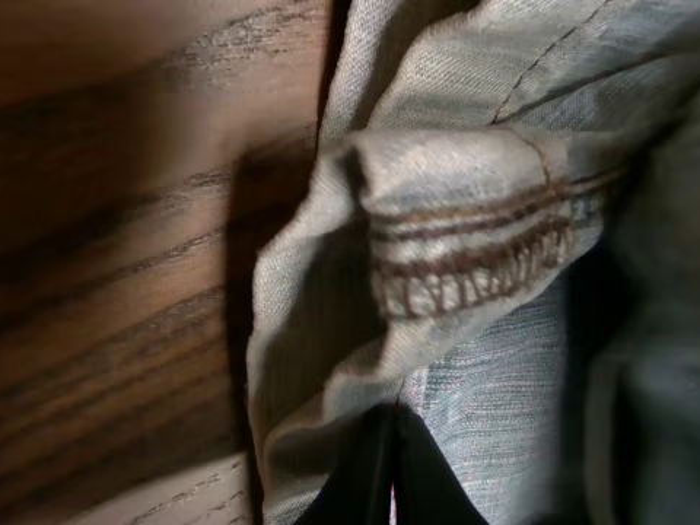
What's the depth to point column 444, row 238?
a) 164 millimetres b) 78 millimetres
b
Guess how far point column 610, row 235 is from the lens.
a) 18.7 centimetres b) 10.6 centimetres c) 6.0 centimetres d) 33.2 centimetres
b
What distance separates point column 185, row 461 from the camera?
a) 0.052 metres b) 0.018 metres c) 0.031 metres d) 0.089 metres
d
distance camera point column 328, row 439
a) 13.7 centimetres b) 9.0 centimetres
b
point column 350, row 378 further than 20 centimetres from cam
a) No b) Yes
a
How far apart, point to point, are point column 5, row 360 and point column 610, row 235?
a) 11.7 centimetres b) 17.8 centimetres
a
